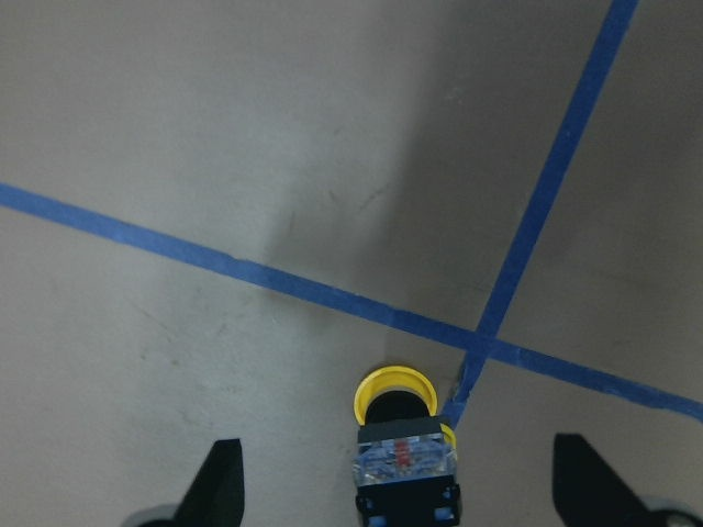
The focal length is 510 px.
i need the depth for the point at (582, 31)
About 20.3 cm
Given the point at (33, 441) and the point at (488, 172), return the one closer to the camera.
The point at (488, 172)
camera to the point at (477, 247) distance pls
About 22.6 cm
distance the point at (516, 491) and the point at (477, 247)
About 13.2 cm
